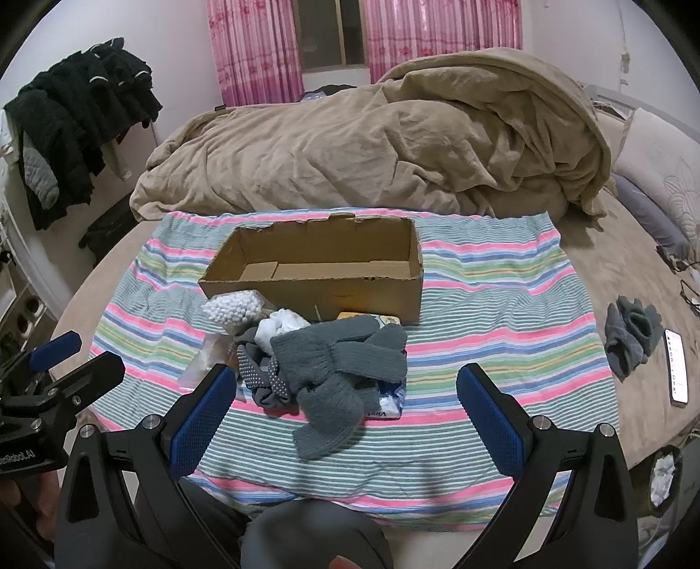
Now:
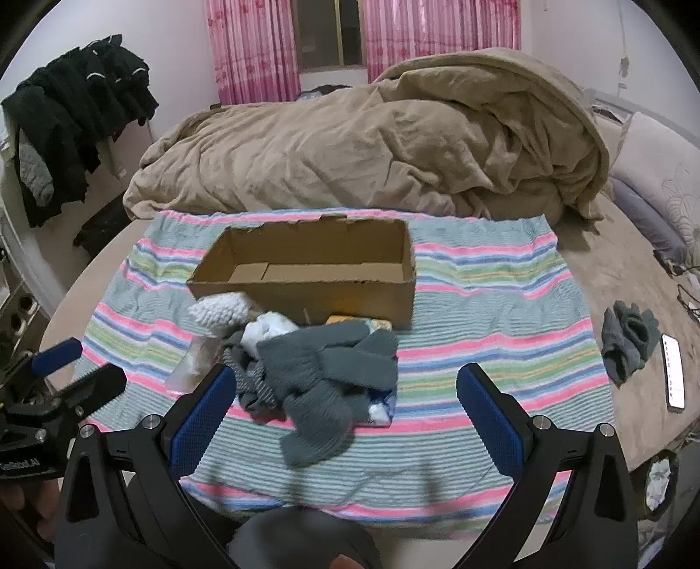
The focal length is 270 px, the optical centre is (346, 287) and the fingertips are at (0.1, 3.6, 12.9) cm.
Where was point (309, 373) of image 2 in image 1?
[322, 367]
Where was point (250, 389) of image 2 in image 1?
[265, 384]
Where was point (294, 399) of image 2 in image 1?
[307, 392]
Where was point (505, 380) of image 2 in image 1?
[511, 373]
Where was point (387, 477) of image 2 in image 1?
[397, 468]
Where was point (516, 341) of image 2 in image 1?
[520, 335]
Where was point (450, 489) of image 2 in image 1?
[457, 479]
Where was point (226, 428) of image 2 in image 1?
[239, 423]
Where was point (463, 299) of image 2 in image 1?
[468, 295]
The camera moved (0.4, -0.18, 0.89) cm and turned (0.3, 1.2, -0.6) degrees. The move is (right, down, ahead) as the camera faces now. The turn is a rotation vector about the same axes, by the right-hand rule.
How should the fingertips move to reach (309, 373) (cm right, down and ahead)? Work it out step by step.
In image 1: (322, 367)
Lens distortion: small
With the camera's turn undone = (322, 367) rotated by (-0.3, -1.2, 0.6) degrees = (315, 368)
Parallax in x = 315 - 309 = 6 px, too small to triangulate
Depth ≈ 19.4 cm
Right of the camera ≈ -2.7 cm
Down from the camera ≈ 6.5 cm
From the fingertips = (right, down, depth) - fingertips = (-2.7, 6.5, 19.4) - (0.1, 3.6, 12.9) = (-2.8, 2.9, 6.5) cm
If I closed now, would that point be between the fingertips? no
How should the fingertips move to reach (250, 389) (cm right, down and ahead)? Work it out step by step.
In image 1: (265, 384)
Lens distortion: too large to triangulate
Depth ≈ 20.2 cm
Right of the camera ≈ -7.9 cm
Down from the camera ≈ 8.4 cm
From the fingertips = (right, down, depth) - fingertips = (-7.9, 8.4, 20.2) - (0.1, 3.6, 12.9) = (-8.0, 4.8, 7.3) cm
If I closed now, would that point be between the fingertips? no
